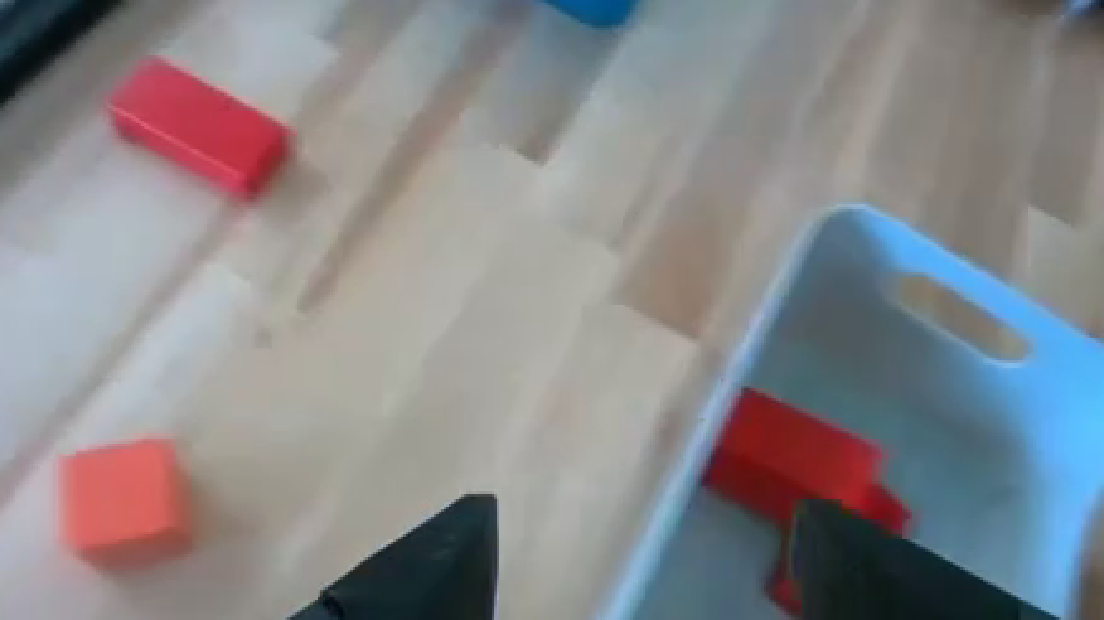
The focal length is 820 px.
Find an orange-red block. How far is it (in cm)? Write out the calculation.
Position in the image: (790, 459)
Edges: (723, 434), (863, 504)
Apparent span = √((863 − 723)² + (504 − 434)²) = 157 px
Physical span ≈ 5.3 cm
Distance from the camera = focal length × physical span ÷ apparent span = 820 × 5.3 ÷ 157 = 27.7 cm
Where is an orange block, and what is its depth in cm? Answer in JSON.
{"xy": [122, 492], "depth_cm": 23.6}
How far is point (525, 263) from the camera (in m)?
0.336
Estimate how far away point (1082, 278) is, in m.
0.411
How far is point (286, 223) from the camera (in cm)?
31.7
